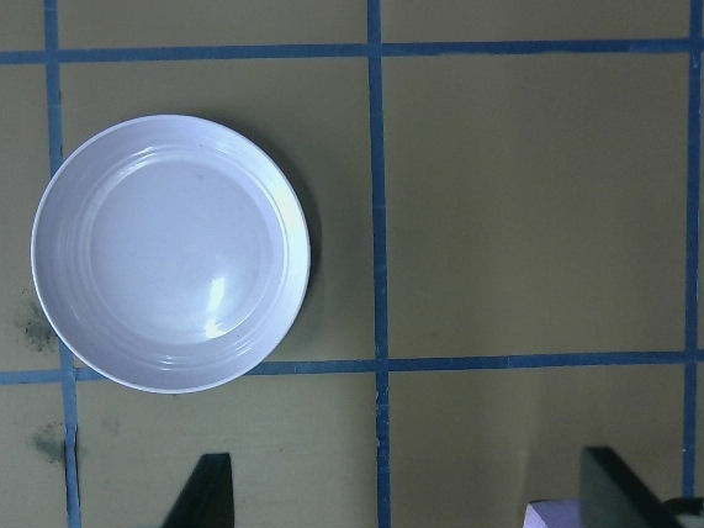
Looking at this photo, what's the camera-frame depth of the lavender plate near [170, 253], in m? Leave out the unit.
0.434

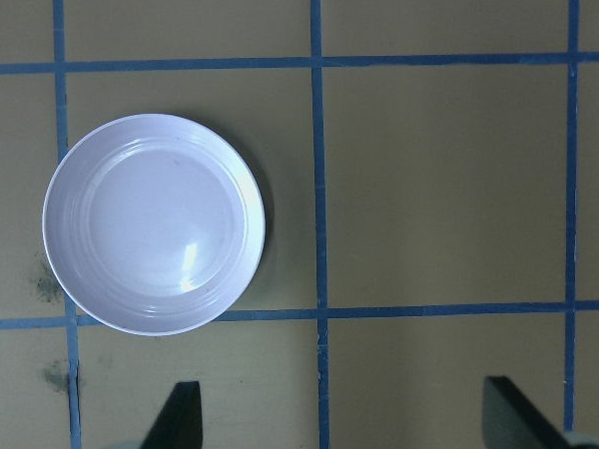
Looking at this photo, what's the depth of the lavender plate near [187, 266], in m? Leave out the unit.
0.442

